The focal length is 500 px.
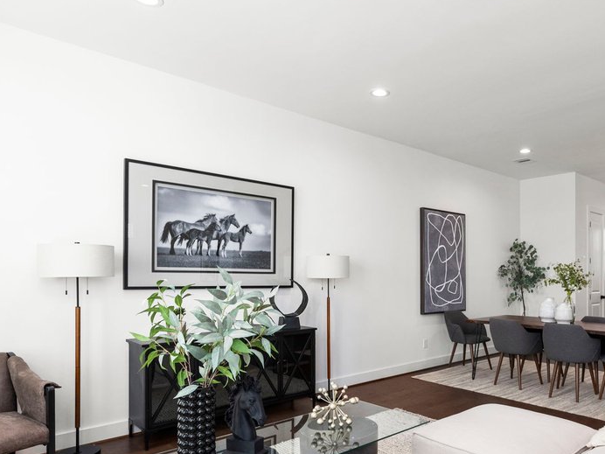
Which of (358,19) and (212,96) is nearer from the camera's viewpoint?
(358,19)

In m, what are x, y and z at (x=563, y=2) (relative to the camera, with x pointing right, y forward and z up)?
(1.51, 2.80, 1.30)

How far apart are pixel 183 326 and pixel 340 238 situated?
345 cm

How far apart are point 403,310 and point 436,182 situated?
5.73ft

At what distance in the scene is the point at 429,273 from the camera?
238 inches

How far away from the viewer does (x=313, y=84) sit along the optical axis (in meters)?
4.34

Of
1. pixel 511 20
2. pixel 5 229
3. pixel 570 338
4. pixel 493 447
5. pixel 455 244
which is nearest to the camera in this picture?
pixel 493 447

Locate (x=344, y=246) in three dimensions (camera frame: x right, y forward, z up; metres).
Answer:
(0.47, 5.33, -0.21)

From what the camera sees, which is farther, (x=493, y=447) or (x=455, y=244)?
(x=455, y=244)

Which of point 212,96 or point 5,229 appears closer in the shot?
point 5,229

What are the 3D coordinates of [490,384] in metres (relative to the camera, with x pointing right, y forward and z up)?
(2.05, 5.07, -1.71)

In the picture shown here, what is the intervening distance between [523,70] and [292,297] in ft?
9.34

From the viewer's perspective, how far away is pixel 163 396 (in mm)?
3801

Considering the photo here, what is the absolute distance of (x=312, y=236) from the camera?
5.09 meters

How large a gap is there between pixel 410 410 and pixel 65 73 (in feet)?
12.0

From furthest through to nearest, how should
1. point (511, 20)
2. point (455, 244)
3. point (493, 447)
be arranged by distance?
point (455, 244) → point (511, 20) → point (493, 447)

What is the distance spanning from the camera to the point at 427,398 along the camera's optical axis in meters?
4.63

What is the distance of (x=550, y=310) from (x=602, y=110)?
225cm

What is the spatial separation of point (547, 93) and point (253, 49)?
2.44 metres

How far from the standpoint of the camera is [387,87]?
4.27m

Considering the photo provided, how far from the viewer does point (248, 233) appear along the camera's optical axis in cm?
467

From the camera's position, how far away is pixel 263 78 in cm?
430

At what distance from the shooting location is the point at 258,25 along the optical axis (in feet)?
11.4
